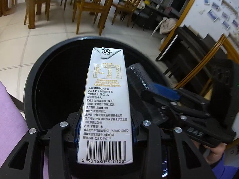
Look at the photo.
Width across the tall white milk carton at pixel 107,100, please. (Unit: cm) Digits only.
3.9

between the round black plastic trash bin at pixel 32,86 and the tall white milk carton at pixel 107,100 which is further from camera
round black plastic trash bin

